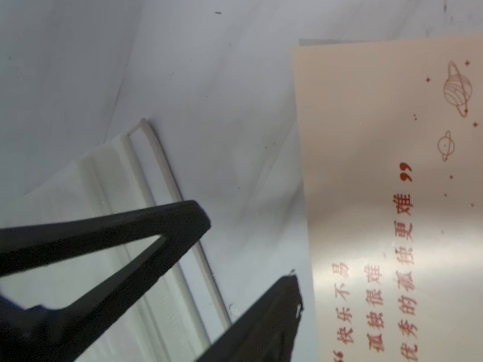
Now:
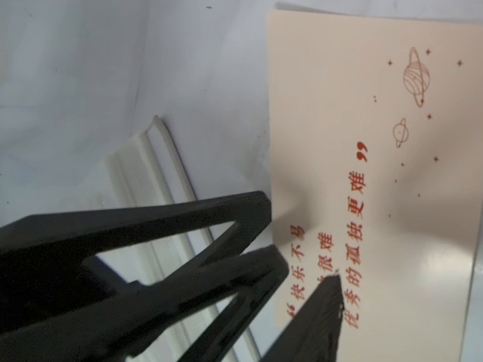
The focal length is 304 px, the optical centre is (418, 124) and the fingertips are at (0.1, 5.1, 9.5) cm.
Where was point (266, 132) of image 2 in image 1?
[283, 150]
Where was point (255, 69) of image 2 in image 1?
[269, 79]
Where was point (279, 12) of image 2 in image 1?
[304, 48]
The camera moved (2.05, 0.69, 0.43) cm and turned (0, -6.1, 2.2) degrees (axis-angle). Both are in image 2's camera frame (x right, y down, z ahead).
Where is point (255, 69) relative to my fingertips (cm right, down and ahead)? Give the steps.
Same point in image 1: (269, 79)
Lens distortion: small
Corrected for the turn = (269, 79) rotated by (0, 6.1, -2.2) degrees = (306, 86)
Shift in x = 306 − 255 = 51 px
Pixels from centre = 306 − 418 = -112 px
Depth = (focal length × move right − pixels from centre × move ahead) / shift = (304 × 2.05 − (-112) × 0.43) / 51 = (623.2 − (-48.16)) / 51 = 671.36 / 51 = 13.2 cm
Right of the camera ≈ -7.1 cm
Down from the camera ≈ -2.2 cm
From the fingertips = (right, down, depth) − fingertips = (-7.1, -2.2, 13.2) − (0.1, 5.1, 9.5) = (-7.2, -7.3, 3.7) cm
Would closing now pinch that exact spot? no
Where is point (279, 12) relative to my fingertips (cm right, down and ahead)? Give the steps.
Same point in image 1: (304, 48)
Lens distortion: small
Corrected for the turn = (304, 48) rotated by (0, 6.1, -2.2) degrees = (337, 54)
Shift in x = 337 − 279 = 58 px
Pixels from centre = 337 − 418 = -81 px
Depth = (focal length × move right − pixels from centre × move ahead) / shift = (304 × 2.05 − (-81) × 0.43) / 58 = (623.2 − (-34.83)) / 58 = 658.03 / 58 = 11.3 cm
Right of the camera ≈ -5.2 cm
Down from the camera ≈ -3.9 cm
From the fingertips = (right, down, depth) − fingertips = (-5.2, -3.9, 11.3) − (0.1, 5.1, 9.5) = (-5.3, -9.0, 1.8) cm
Would closing now pinch that exact spot? no
